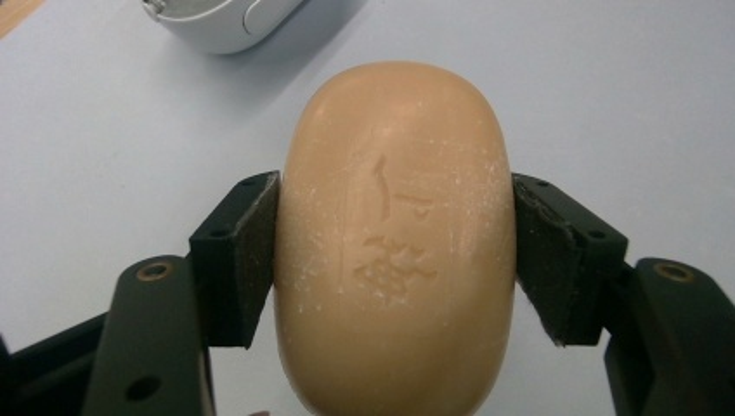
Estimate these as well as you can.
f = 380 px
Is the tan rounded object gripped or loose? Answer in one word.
Gripped
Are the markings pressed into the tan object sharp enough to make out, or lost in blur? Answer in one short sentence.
The markings are sharp enough to make out.
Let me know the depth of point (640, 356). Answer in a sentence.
The depth is 6.4 centimetres.
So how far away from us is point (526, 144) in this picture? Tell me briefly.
Looks like 20.1 centimetres.
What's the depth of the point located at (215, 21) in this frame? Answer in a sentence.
It's roughly 18.5 centimetres from the lens.
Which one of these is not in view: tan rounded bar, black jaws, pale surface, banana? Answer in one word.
Banana
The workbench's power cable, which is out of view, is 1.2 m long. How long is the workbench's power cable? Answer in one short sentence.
The power cable is 1.2 m long.
